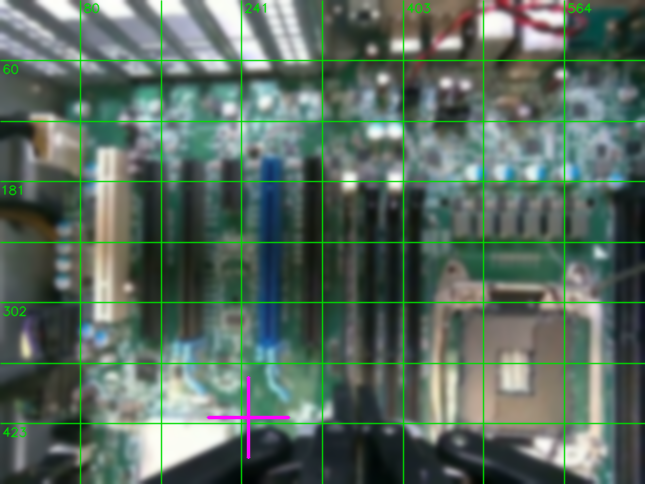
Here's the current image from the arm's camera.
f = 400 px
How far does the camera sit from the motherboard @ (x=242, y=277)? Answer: Its depth is about 0.202m.
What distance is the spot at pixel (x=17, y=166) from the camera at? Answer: It's about 0.194m away.
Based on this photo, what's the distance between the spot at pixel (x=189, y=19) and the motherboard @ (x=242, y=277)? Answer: Somewhere around 0.116m.
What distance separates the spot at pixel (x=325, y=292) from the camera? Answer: About 0.197m from the camera.
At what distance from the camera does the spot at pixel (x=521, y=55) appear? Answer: Somewhere near 0.165m.
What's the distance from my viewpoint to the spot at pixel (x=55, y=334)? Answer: About 0.193m.
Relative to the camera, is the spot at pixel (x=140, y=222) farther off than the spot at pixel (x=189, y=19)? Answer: Yes.
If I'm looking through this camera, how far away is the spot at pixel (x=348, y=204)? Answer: The depth is 0.188m.
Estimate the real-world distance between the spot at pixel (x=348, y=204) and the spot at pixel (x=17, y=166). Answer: Estimated: 0.164m.
